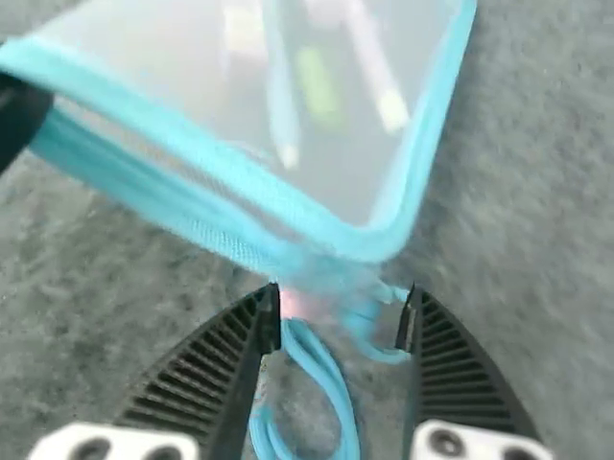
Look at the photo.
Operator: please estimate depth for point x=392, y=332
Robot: 19.1 centimetres
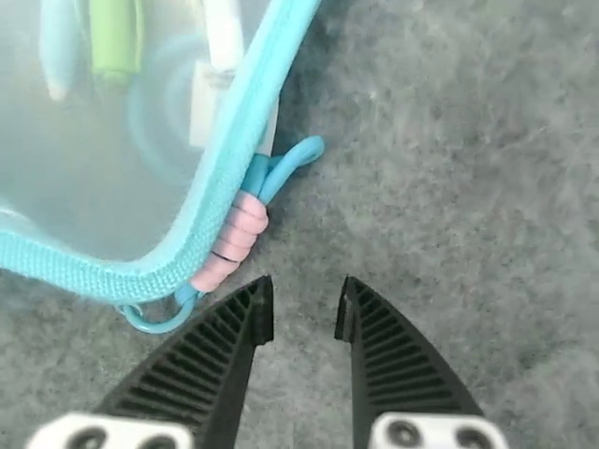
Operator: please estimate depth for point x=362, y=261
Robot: 15.7 centimetres
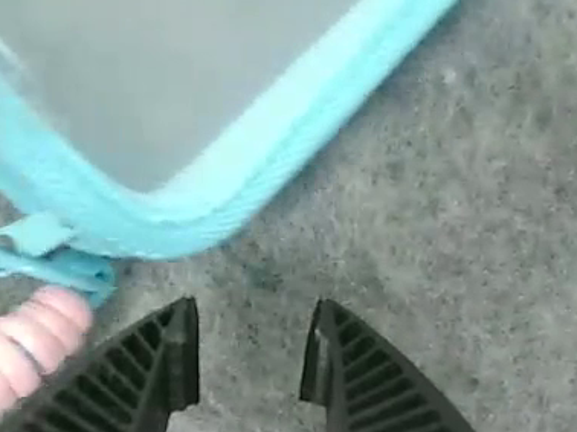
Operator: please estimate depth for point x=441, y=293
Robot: 16.2 centimetres
